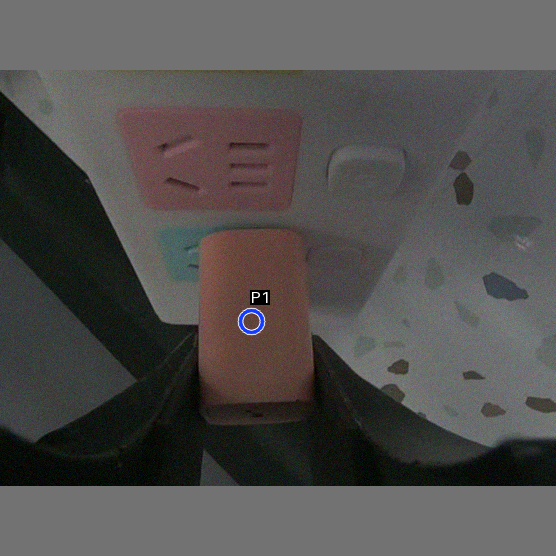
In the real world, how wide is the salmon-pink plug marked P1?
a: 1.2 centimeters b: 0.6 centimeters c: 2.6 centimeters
c: 2.6 centimeters
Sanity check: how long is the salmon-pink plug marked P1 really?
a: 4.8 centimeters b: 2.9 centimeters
a: 4.8 centimeters
